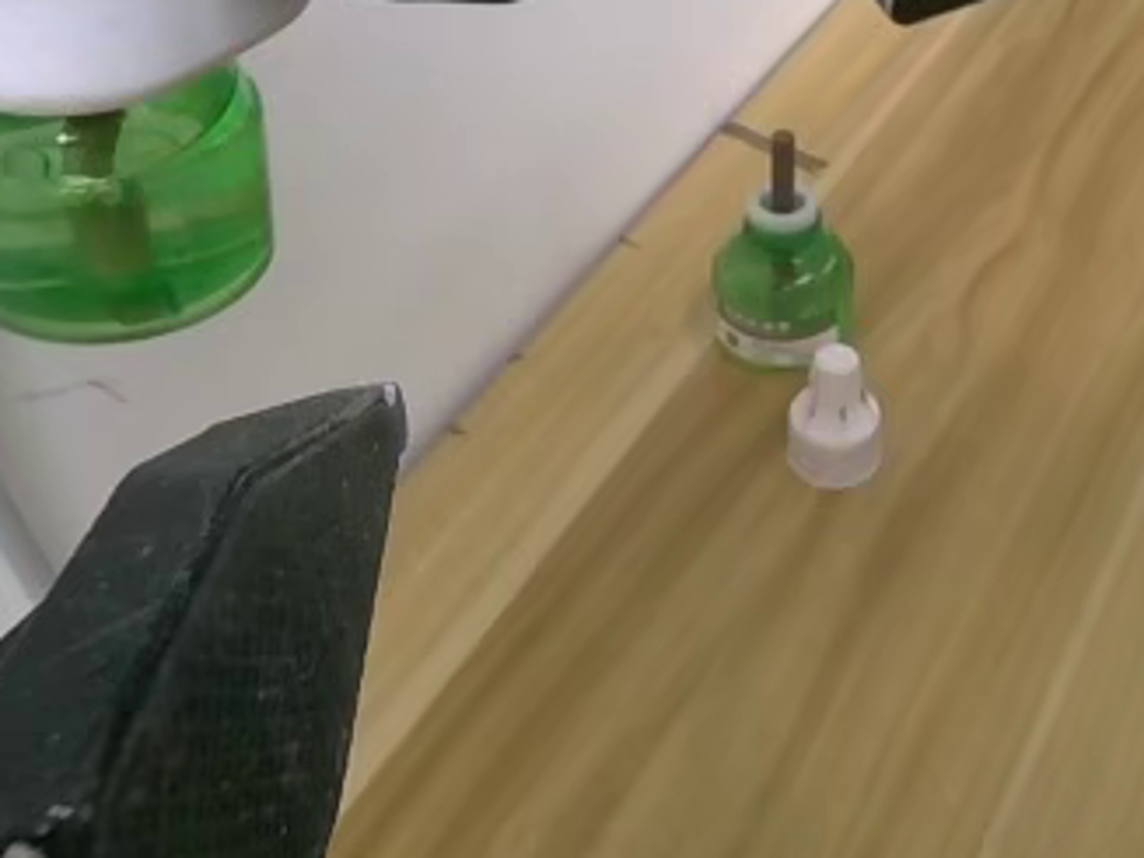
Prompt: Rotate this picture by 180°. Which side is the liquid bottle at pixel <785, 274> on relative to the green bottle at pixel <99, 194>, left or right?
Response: Left.

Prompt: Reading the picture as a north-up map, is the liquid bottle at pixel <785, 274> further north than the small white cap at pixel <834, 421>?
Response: Yes.

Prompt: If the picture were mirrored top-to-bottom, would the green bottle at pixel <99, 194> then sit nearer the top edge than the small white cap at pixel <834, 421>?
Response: No.

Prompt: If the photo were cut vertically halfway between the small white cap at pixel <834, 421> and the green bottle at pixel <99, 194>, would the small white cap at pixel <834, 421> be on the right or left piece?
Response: Right.

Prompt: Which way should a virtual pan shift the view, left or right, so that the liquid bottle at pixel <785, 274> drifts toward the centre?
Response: Right.

